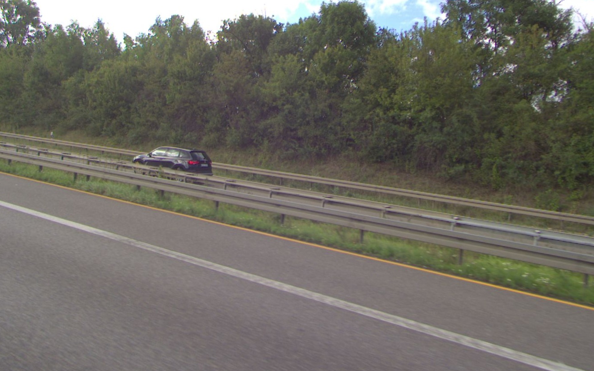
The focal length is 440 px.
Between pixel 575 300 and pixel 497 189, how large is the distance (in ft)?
55.7

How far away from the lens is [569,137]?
2357cm

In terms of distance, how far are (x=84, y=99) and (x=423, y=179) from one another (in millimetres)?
32020

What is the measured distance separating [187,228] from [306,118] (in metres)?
21.3

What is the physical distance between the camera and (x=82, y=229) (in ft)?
24.3

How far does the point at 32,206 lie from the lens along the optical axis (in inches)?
348

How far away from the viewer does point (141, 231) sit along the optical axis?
796 cm

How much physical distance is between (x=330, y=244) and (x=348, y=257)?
3.76ft

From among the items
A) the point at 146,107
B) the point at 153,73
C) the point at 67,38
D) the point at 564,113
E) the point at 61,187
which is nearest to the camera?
the point at 61,187

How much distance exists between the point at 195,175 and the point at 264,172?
29.7 feet

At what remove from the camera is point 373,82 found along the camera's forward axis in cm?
2817

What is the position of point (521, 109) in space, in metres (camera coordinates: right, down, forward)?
(11.79, -3.88, 24.16)

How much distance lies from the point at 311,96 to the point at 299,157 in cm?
544

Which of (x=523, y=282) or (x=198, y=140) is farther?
(x=198, y=140)

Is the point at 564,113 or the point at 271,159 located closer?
the point at 564,113

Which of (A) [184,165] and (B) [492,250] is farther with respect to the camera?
(A) [184,165]

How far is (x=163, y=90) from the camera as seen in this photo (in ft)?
119

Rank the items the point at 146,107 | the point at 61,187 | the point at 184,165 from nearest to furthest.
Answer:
the point at 61,187 < the point at 184,165 < the point at 146,107

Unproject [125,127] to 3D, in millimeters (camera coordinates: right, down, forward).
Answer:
(-14489, -4713, 36233)

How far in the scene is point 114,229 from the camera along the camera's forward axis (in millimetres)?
7743

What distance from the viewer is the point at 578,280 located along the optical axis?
8.75 m

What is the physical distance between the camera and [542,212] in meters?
20.1

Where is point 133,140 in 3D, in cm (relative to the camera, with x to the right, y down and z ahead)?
(-1317, -348, 3461)
